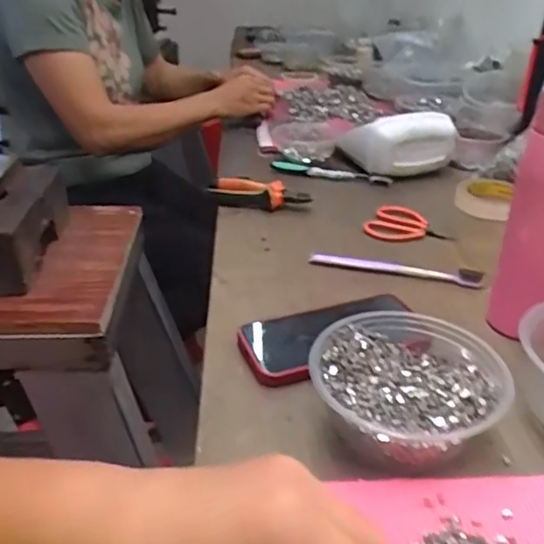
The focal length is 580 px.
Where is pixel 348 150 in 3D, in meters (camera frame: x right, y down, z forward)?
(0.117, -0.185, 0.888)

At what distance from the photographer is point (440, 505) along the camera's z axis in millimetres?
364

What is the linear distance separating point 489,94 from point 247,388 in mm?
877

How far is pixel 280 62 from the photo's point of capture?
166.2 centimetres

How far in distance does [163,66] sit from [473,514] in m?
1.11

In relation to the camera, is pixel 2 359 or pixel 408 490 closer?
pixel 408 490

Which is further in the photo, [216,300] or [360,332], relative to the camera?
[216,300]

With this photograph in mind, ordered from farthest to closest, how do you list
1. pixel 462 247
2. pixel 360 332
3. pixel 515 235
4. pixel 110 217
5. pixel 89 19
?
pixel 89 19, pixel 110 217, pixel 462 247, pixel 515 235, pixel 360 332

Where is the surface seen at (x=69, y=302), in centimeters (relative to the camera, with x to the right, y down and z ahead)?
(-22.5, 3.4, 64.7)

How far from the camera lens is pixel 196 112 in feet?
3.55

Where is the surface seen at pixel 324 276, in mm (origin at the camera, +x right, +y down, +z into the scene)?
(59, 5, 645)

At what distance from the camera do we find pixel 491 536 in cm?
34.3

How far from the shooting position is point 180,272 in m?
1.06

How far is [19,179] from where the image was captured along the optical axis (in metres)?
0.71

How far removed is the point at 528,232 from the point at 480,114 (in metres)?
0.57

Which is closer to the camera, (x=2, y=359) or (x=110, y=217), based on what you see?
(x=2, y=359)

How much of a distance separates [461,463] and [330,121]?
861mm

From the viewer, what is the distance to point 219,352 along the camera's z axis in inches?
20.36

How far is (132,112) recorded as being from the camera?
1023 mm

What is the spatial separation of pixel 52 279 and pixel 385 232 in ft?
1.33

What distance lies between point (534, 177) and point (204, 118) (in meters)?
0.73

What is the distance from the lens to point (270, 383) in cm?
47.9

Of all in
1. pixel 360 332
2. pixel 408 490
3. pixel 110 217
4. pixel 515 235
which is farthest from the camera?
pixel 110 217
